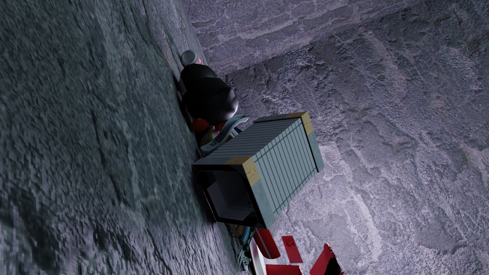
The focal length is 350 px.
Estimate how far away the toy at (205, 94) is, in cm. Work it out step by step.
Edges: (207, 65), (207, 125)
Physical size ≈ 15.4 cm
Apparent size = 125 − 65 = 60 px
Depth = focal length × physical size / apparent size = 350 × 15.4 / 60 = 89.8 cm
